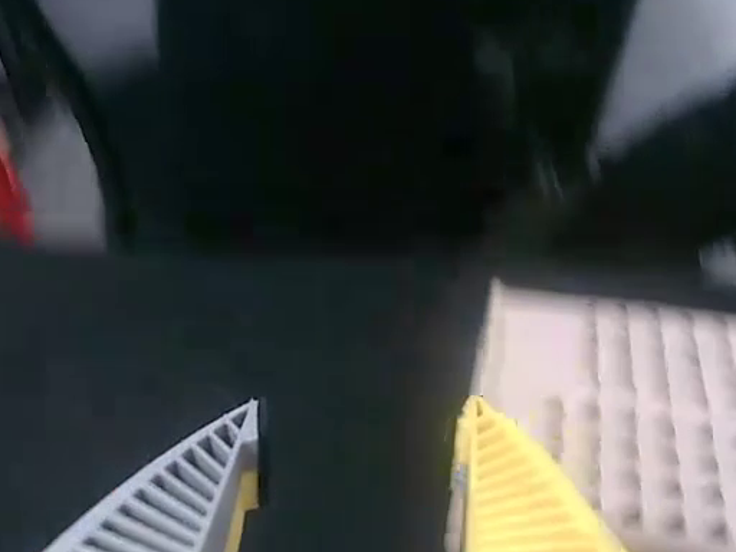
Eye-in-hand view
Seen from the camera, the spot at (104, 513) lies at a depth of 9.0 cm.
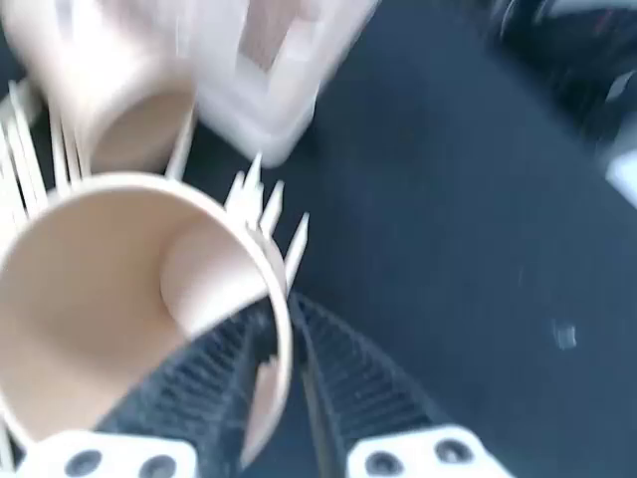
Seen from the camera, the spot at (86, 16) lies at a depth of 21.3 cm.
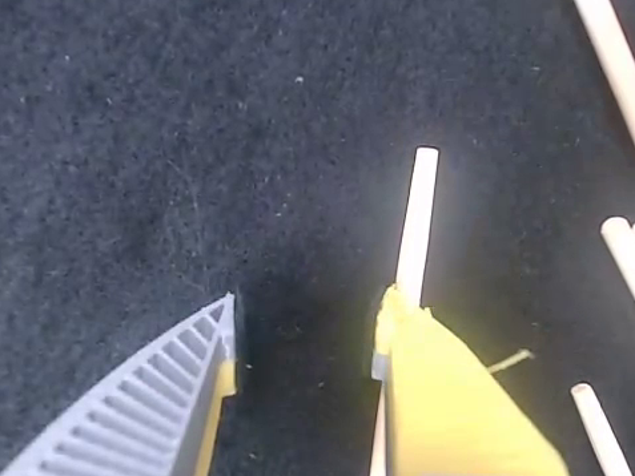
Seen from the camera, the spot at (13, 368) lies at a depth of 11.6 cm.
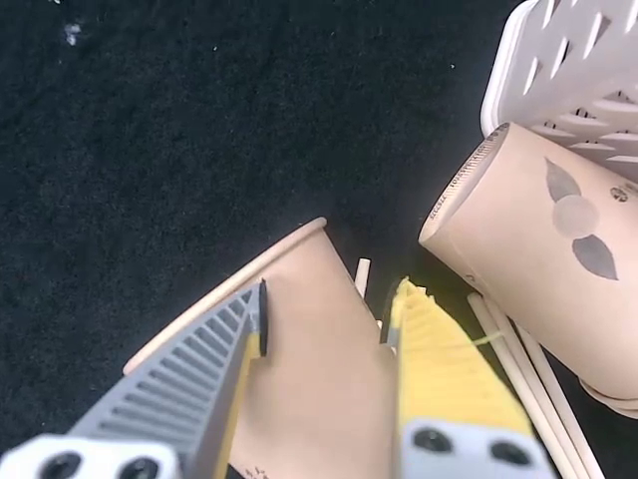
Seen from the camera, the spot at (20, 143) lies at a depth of 17.4 cm.
